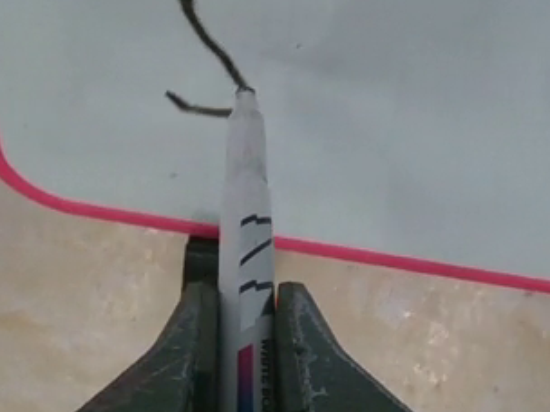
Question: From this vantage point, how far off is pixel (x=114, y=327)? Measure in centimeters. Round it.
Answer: 27 centimeters

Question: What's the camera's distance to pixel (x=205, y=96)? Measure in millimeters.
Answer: 195 millimeters

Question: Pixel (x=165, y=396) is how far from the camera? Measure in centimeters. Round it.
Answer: 9 centimeters

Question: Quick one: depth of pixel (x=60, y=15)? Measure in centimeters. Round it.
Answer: 18 centimeters

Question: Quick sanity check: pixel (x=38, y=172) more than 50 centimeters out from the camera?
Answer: no

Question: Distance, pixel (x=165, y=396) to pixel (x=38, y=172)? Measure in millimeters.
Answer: 153 millimeters

